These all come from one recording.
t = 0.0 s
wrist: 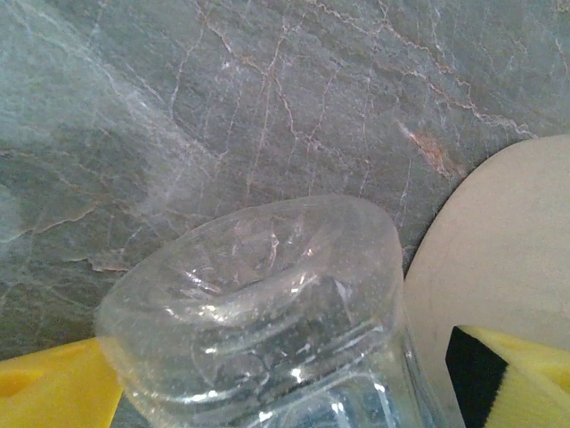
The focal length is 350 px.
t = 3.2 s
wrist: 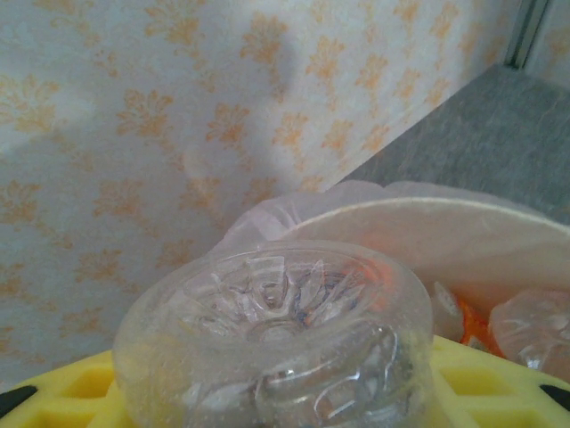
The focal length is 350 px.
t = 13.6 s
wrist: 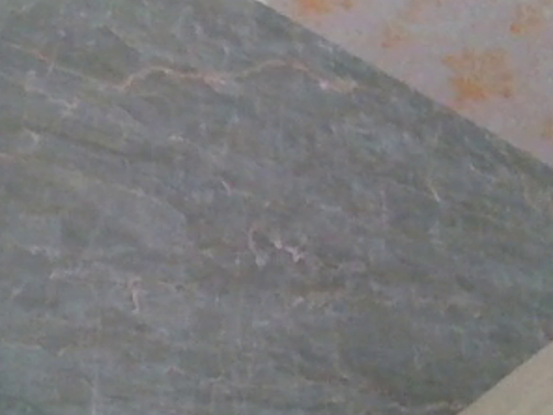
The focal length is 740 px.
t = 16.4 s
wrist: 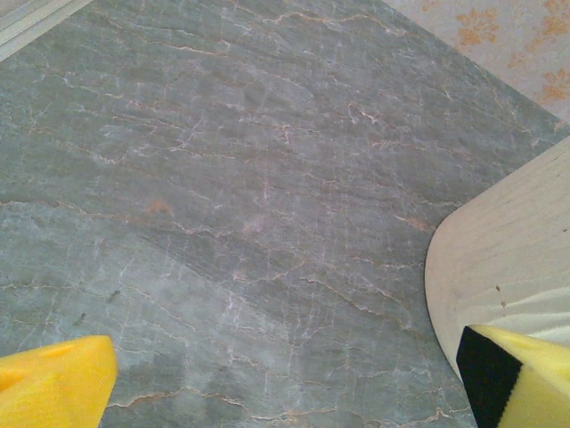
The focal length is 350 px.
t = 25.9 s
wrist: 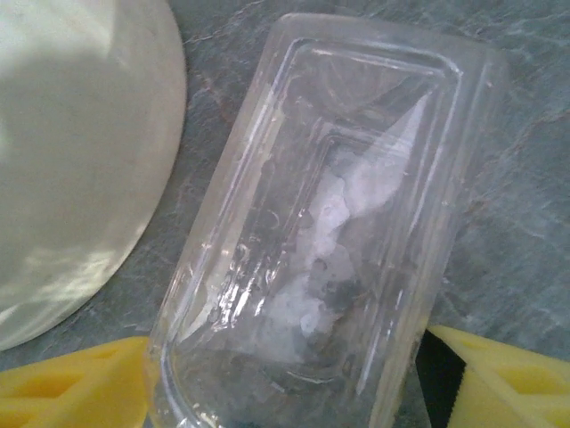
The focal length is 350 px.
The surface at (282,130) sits 14 cm from the camera.
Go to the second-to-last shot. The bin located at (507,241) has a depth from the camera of 24 cm.
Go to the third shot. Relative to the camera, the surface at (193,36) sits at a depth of 54 cm.
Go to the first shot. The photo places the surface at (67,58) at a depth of 8 cm.
